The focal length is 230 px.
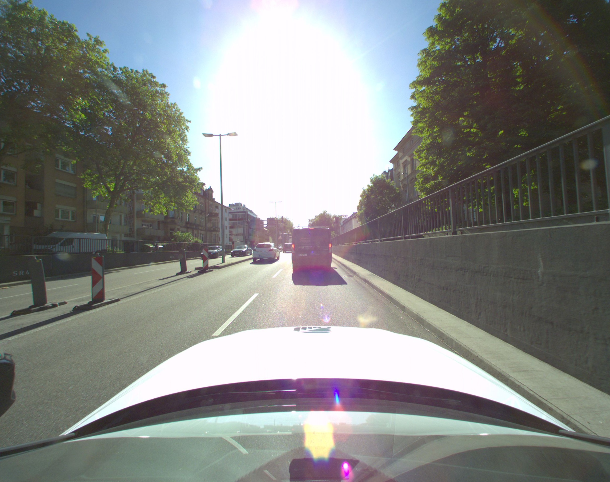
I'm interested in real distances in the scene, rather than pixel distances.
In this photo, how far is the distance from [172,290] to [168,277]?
140 inches

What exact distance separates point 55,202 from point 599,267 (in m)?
37.9

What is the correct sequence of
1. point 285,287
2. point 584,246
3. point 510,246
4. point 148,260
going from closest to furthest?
1. point 584,246
2. point 510,246
3. point 285,287
4. point 148,260

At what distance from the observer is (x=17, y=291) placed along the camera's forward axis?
28.9ft

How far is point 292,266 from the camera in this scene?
13579 mm

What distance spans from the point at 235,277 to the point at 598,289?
9770mm

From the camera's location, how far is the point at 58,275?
12.8m

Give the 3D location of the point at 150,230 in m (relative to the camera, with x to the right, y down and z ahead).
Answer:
(-25.86, -1.41, 37.27)

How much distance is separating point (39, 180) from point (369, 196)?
4163cm

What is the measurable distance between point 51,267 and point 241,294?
13.4m

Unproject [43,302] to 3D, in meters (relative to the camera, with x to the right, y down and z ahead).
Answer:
(-7.46, 1.73, 6.41)

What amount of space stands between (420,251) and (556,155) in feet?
9.53

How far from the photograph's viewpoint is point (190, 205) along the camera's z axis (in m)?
32.3

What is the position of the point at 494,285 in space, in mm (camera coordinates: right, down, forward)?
(2540, 625, 3128)

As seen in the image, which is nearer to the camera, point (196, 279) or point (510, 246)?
point (510, 246)

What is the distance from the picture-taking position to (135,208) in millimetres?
35785

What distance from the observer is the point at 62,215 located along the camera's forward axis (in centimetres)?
2586

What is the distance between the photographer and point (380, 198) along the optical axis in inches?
1625

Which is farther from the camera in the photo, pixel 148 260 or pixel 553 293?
pixel 148 260

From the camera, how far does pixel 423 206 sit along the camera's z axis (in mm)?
5688

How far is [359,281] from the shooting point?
8.44m

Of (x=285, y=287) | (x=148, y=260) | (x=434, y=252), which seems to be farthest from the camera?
(x=148, y=260)

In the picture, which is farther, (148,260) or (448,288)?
(148,260)
